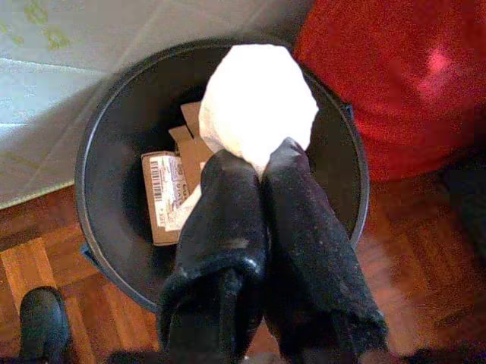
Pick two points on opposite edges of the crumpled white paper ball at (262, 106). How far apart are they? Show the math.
Physical size ~ 3.4 cm
Endpoints: (209, 79), (310, 131)
Size in the image = sqrt((310 - 209)**2 + (131 - 79)**2) = 114 px
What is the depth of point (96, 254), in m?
0.28
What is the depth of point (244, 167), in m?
0.07
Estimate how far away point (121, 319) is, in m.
0.56
